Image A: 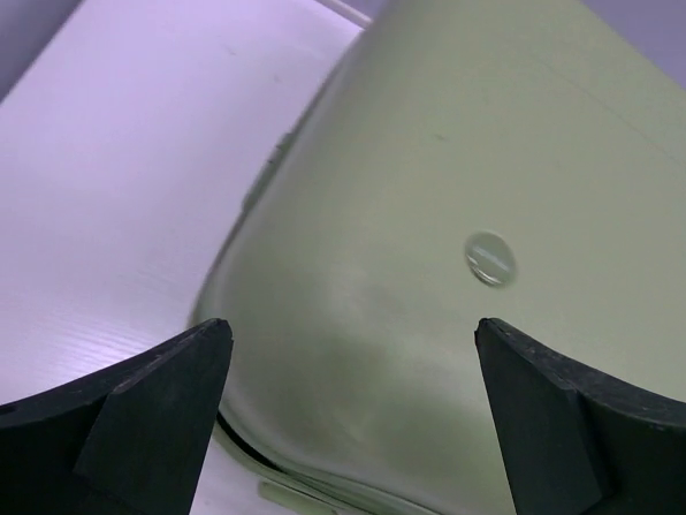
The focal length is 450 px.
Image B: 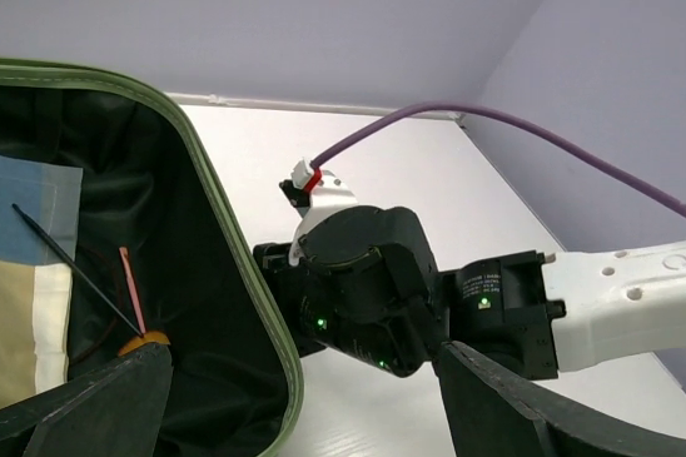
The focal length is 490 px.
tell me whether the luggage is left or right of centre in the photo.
left
